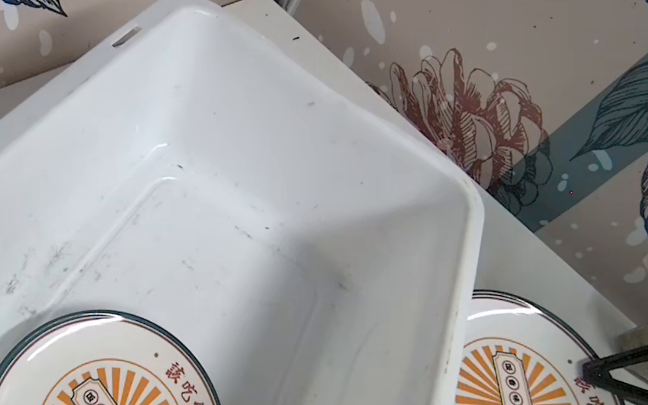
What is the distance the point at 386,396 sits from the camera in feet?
1.24

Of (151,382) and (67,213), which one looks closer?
(151,382)

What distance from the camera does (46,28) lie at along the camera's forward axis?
1.656 feet

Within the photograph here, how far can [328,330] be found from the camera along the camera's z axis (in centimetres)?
50.7

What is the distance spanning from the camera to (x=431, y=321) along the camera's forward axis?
0.40 m

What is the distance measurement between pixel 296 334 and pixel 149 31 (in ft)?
0.92

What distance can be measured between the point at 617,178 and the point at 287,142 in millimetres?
473

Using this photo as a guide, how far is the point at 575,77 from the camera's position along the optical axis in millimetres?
757

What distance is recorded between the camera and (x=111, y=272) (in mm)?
417

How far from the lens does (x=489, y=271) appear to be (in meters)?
0.69

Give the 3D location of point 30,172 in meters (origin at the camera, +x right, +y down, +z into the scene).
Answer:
(-0.191, -0.021, 0.305)

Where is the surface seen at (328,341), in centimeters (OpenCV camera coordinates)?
(0.1, 12.2, 49.7)

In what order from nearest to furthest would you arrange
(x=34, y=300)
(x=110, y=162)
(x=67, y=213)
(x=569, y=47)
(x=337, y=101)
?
(x=34, y=300) < (x=67, y=213) < (x=110, y=162) < (x=337, y=101) < (x=569, y=47)

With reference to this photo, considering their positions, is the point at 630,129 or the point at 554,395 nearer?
the point at 554,395

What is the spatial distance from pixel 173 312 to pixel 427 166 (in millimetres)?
247

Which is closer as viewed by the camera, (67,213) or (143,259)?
(67,213)

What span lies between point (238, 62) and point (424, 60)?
1.381 ft

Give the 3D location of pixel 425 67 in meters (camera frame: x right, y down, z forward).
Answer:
(0.131, -0.178, 0.840)

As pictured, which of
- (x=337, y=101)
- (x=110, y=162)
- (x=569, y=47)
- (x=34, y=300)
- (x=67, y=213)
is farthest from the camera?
(x=569, y=47)

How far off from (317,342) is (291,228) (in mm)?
115

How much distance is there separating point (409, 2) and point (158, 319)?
22.94 inches

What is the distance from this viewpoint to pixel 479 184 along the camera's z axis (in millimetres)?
876

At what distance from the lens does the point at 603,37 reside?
0.73m
